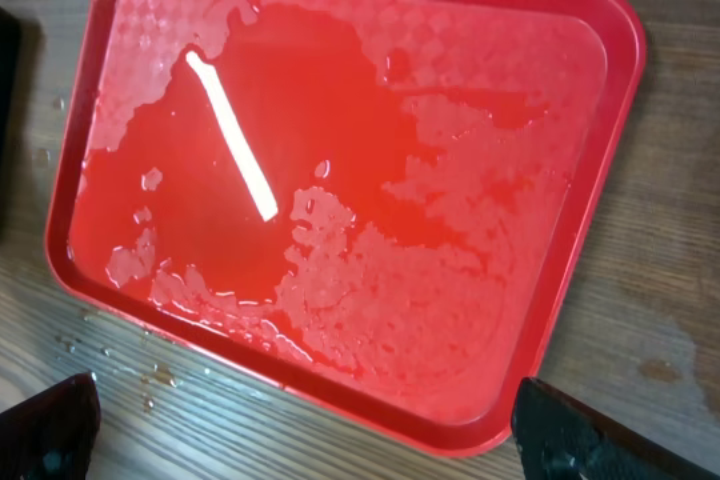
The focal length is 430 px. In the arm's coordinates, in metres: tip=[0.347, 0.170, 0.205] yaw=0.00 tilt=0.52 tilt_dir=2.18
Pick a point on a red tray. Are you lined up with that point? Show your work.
Red tray: at (482, 159)
Going straight down, the gripper lands at: (404, 288)
Gap right in the image ≈ 0.049 m
Gap up in the image ≈ 0.086 m
Image right, in the arm's axes = (cos(yaw), sin(yaw)) = (cos(0.00), sin(0.00)) = (1.000, 0.000)
Image up, in the arm's axes = (-sin(yaw), cos(yaw)) = (0.000, 1.000)
Move = gap right × image right + gap up × image up = 0.049 × (1.000, 0.000) + 0.086 × (0.000, 1.000) = (0.049, 0.086) m
New position = tip + move = (0.347, 0.170) + (0.049, 0.086) = (0.396, 0.256) m
Length of the move = √(0.049² + 0.086²) = 0.099 m
Lined up (within 0.02 m)? 0.099 ≥ 0.02, so no
